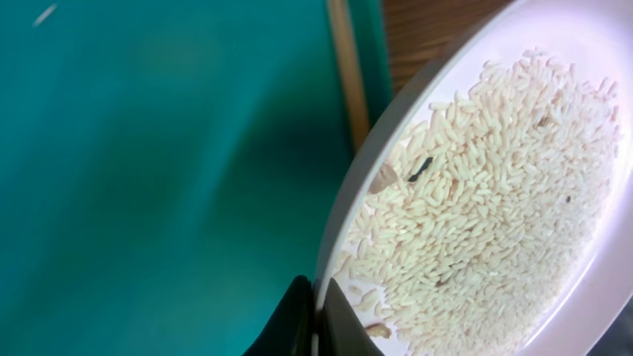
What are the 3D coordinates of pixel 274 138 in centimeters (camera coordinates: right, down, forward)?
(-2.5, -2.4, 20.9)

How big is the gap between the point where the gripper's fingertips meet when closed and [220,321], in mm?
148

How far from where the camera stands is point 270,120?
0.675 feet

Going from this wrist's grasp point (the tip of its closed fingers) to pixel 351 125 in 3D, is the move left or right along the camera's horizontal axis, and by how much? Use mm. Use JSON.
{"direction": "right", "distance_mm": 28}

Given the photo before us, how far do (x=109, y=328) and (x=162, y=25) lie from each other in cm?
17.3

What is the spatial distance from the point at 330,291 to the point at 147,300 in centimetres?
15.6

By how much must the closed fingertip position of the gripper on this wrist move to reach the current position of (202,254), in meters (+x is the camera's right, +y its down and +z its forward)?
(-0.069, 0.014, 0.105)

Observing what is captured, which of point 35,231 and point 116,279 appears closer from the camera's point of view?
point 35,231

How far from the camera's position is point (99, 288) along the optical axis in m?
0.177

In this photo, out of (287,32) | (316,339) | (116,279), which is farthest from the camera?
(287,32)

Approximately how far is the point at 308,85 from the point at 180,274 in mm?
145

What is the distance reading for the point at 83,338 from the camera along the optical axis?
0.178m

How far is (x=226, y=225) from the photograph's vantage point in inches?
8.04

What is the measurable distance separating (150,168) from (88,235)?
4.8 cm

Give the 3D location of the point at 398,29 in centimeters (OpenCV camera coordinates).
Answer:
(6.4, -11.2, 24.2)

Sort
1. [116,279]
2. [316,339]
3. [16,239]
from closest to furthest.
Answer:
[316,339], [16,239], [116,279]

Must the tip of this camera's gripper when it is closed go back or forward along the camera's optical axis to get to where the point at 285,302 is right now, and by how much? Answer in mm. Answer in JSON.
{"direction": "back", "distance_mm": 19}

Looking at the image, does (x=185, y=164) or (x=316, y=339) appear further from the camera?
(x=185, y=164)

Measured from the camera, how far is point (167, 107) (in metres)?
0.178

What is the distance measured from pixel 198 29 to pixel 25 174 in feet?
0.372

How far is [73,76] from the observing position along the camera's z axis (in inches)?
6.15

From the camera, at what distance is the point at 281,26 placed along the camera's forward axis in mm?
199

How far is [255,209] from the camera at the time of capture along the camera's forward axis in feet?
0.693

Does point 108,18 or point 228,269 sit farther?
point 228,269

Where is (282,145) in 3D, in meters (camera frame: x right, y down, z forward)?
(-0.021, -0.020, 0.212)

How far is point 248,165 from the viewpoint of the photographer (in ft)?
0.670
